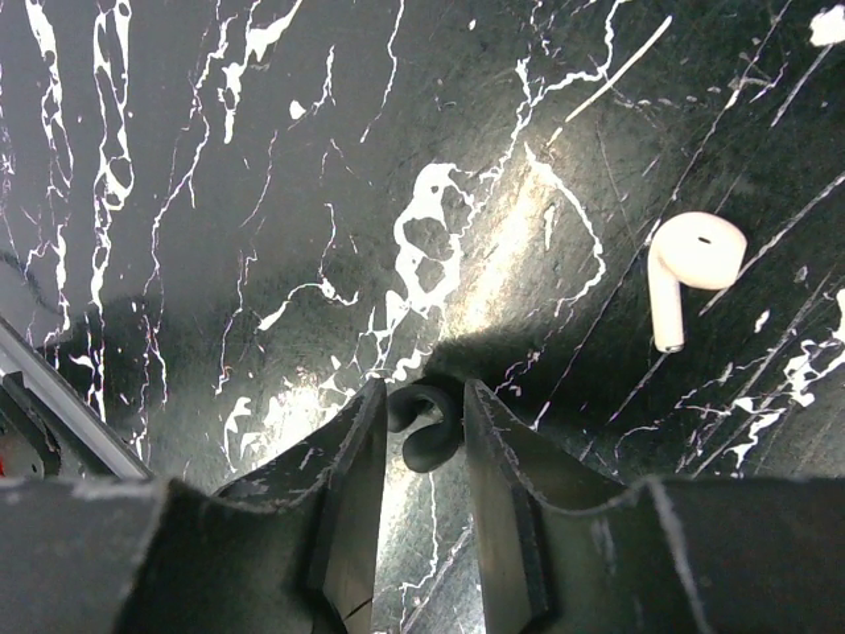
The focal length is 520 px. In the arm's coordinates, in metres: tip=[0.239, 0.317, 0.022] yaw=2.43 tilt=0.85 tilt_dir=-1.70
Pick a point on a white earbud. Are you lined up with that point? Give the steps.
White earbud: pixel (689, 271)
Where the gripper would land, going straight down: (436, 382)
Error right in the picture ~ 0.066 m
Error up in the picture ~ 0.036 m
Picture right, in the arm's axes = (cos(yaw), sin(yaw)) = (cos(2.43), sin(2.43)) = (-0.757, 0.653)
Picture up, in the arm's axes = (-sin(yaw), cos(yaw)) = (-0.653, -0.757)
Move = error right * picture right + error up * picture up = 0.066 * (-0.757, 0.653) + 0.036 * (-0.653, -0.757) = (-0.073, 0.016) m
Target = tip + move = (0.239, 0.317) + (-0.073, 0.016) = (0.166, 0.333) m
Distance to move = sqrt((-0.073)**2 + 0.016**2) = 0.075 m
Lined up (within 0.02 m)? 0.075 >= 0.02, so no
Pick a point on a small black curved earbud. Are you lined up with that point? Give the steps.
Small black curved earbud: pixel (428, 432)
Where the gripper would land, going straight down: (436, 382)
Error right in the picture ~ 0.000 m
Error up in the picture ~ -0.014 m
Picture right, in the arm's axes = (cos(yaw), sin(yaw)) = (cos(2.43), sin(2.43)) = (-0.757, 0.653)
Picture up, in the arm's axes = (-sin(yaw), cos(yaw)) = (-0.653, -0.757)
Move = error right * picture right + error up * picture up = 0.000 * (-0.757, 0.653) + (-0.014) * (-0.653, -0.757) = (0.009, 0.011) m
Target = tip + move = (0.239, 0.317) + (0.009, 0.011) = (0.248, 0.328) m
Distance to move = sqrt(0.009**2 + 0.011**2) = 0.014 m
Lined up (within 0.02 m)? 0.014 < 0.02, so yes
